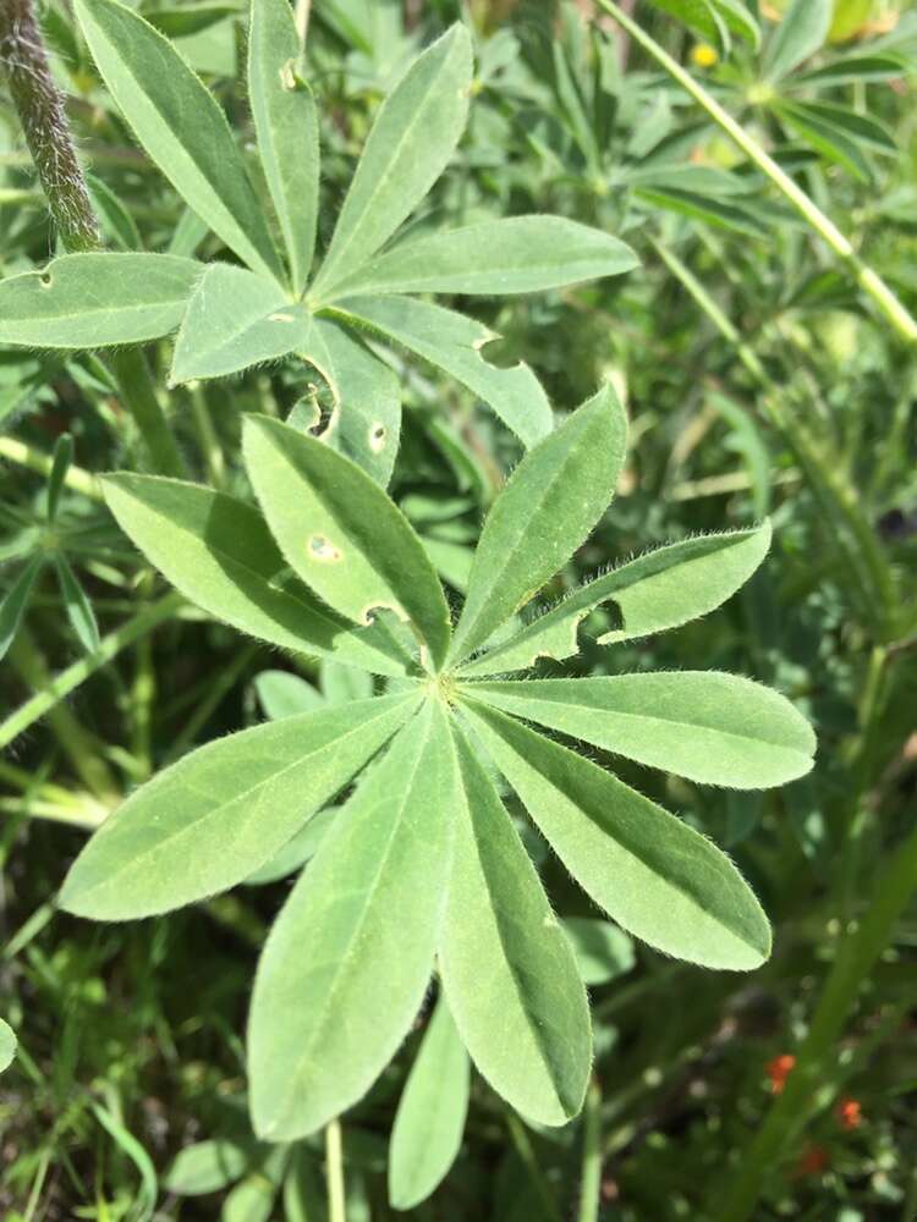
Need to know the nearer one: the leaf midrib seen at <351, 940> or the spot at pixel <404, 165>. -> leaf midrib seen at <351, 940>
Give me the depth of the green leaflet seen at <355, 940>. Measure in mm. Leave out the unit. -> 201
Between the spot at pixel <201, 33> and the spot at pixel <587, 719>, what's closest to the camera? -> spot at pixel <587, 719>
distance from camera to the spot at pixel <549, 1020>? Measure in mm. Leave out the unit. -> 205
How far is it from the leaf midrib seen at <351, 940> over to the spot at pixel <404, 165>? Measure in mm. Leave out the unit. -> 104
